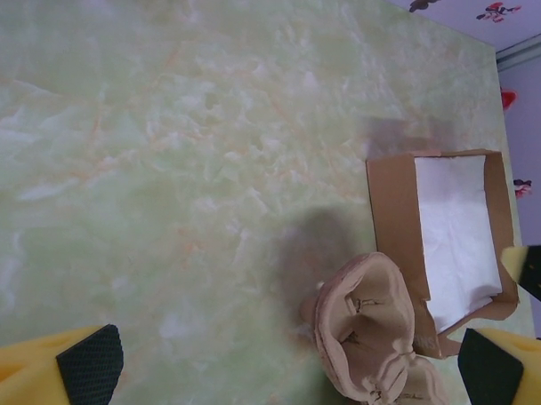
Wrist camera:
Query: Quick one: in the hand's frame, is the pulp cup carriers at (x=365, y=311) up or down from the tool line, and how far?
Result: 0.170 meters down
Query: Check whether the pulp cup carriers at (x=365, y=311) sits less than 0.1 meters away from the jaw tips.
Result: no
